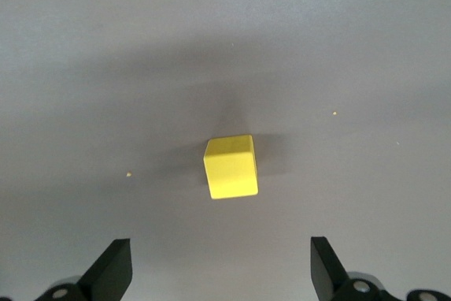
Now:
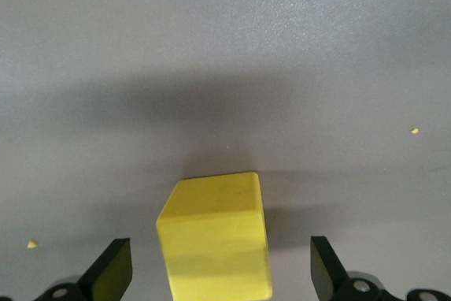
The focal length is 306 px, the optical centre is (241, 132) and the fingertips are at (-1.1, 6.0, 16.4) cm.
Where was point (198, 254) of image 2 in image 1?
[223, 172]
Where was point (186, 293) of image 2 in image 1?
[217, 191]
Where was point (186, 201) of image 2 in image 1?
[216, 148]
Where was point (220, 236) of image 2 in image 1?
[233, 163]
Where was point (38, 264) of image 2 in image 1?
[134, 189]
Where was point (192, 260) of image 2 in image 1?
[220, 175]
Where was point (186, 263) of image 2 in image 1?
[217, 177]
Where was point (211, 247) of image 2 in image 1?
[229, 169]
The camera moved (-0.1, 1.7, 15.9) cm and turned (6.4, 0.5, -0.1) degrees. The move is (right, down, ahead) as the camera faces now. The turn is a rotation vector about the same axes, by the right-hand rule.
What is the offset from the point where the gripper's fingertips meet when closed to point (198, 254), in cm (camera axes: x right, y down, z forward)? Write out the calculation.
In image 1: (223, 172)
Lens distortion: small
Corrected for the turn = (223, 172) rotated by (-6.4, -0.5, 0.1) degrees = (220, 207)
Parallax in y = 207 - 254 = -47 px
Pixels from centre = 207 - 132 = 75 px
Depth = (focal length × move down - pixels from centre × move ahead) / parallax = (306 × 1.7 - 75 × 15.9) / (-47) = (520.2 - 1192.5) / (-47) = -672.3 / (-47) = 14.3 cm
Right of the camera = (x - centre x) × depth / focal length = (198 - 241) × 14.3 / 306 = -2.0 cm
Down from the camera = (y - centre y) × depth / focal length = (254 - 132) × 14.3 / 306 = 5.7 cm
From the fingertips = (right, down, depth) - fingertips = (-2.0, 5.7, 14.3) - (-1.1, 6.0, 16.4) = (-0.9, -0.3, -2.1) cm
Between the fingers? yes
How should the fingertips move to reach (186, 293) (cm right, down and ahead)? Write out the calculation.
In image 1: (217, 191)
Lens distortion: small
Corrected for the turn = (217, 191) rotated by (-6.4, -0.5, 0.1) degrees = (213, 227)
Parallax in y = 227 - 293 = -66 px
Pixels from centre = 227 - 132 = 95 px
Depth = (focal length × move down - pixels from centre × move ahead) / parallax = (306 × 1.7 - 95 × 15.9) / (-66) = (520.2 - 1510.5) / (-66) = -990.3 / (-66) = 15.0 cm
Right of the camera = (x - centre x) × depth / focal length = (186 - 241) × 15.0 / 306 = -2.7 cm
Down from the camera = (y - centre y) × depth / focal length = (293 - 132) × 15.0 / 306 = 7.9 cm
From the fingertips = (right, down, depth) - fingertips = (-2.7, 7.9, 15.0) - (-1.1, 6.0, 16.4) = (-1.6, 1.9, -1.4) cm
Between the fingers? no
